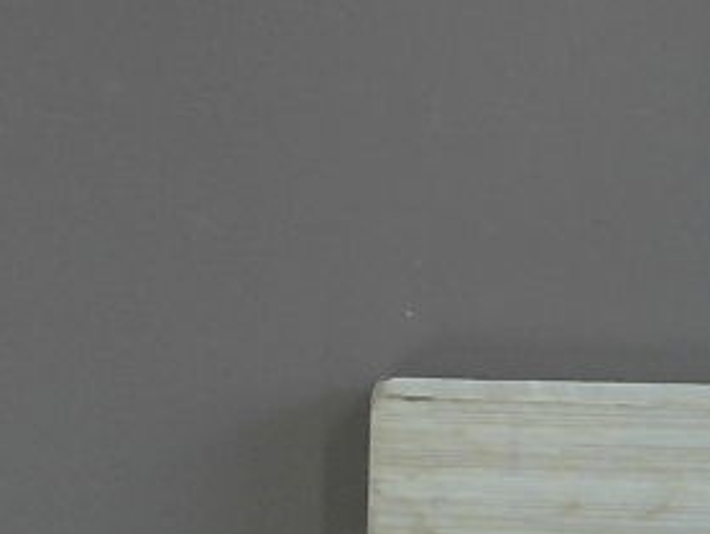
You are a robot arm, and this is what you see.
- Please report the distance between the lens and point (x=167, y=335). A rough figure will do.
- approximately 11 inches
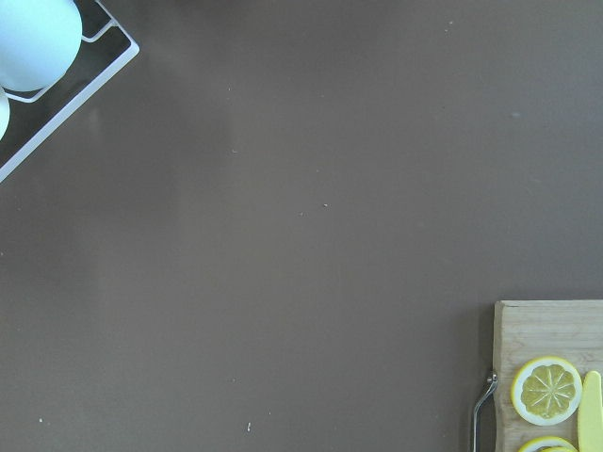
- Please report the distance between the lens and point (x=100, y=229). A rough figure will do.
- approximately 15 inches
